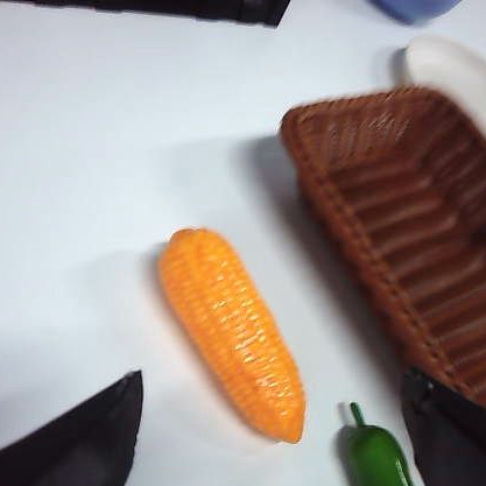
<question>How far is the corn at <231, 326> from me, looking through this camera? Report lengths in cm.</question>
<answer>~28.6cm.</answer>
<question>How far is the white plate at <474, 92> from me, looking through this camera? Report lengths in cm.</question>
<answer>~66.4cm.</answer>
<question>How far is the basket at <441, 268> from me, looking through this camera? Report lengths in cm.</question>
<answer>~43.6cm.</answer>
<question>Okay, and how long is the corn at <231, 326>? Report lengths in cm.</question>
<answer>~13.7cm.</answer>
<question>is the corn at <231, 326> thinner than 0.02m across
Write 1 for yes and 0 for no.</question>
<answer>0</answer>
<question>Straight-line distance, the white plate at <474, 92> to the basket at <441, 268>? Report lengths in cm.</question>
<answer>~34.0cm.</answer>
